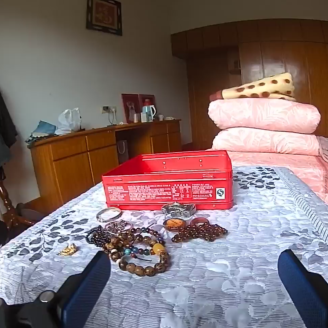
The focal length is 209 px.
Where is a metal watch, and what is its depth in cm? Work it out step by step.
Position in the image: (179, 209)
Opposite edges: (161, 209), (195, 212)
Span in the image = sqrt((195 - 161)**2 + (212 - 209)**2) = 34 px
Actual span ~ 5.9 cm
Distance = focal length * actual span / span in the image = 209 * 5.9 / 34 = 36.3 cm
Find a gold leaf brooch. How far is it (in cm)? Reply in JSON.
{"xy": [69, 250], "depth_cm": 25.0}
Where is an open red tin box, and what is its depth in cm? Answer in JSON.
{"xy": [168, 184], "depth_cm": 35.6}
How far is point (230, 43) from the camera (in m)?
3.033
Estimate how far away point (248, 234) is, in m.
0.277
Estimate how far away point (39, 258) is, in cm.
22.9
